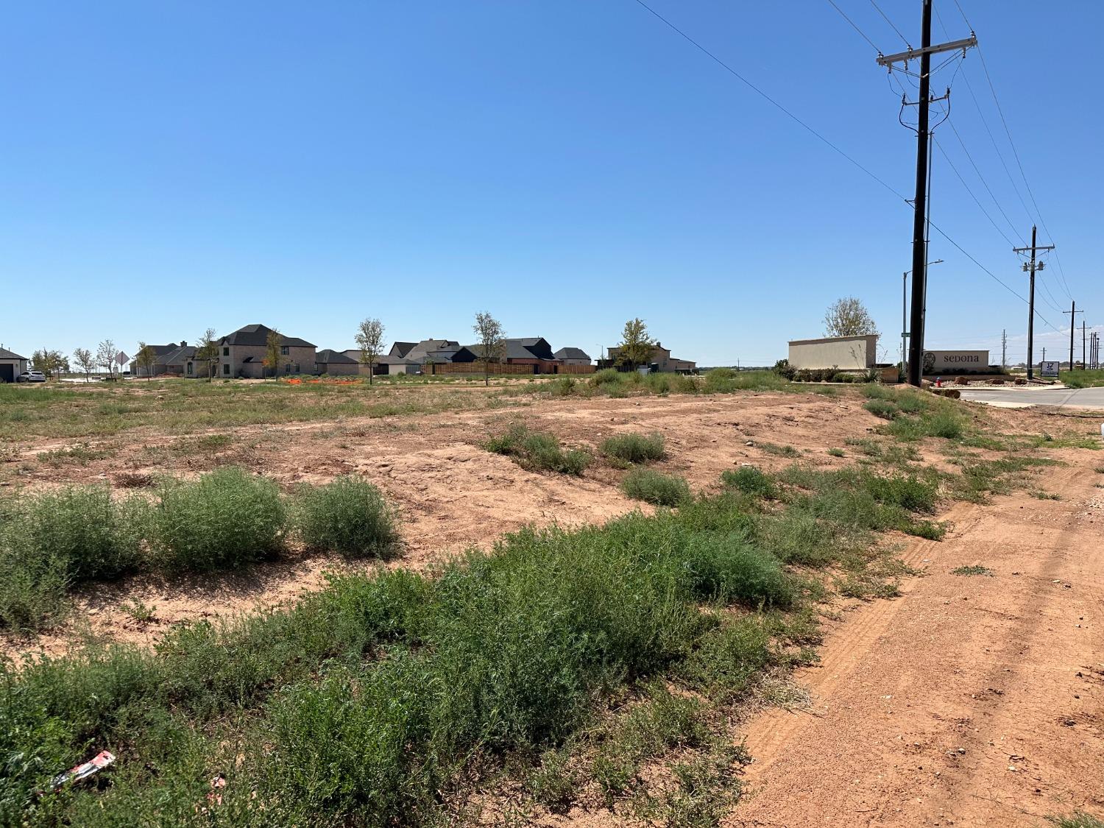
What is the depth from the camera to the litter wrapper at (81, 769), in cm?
350.2
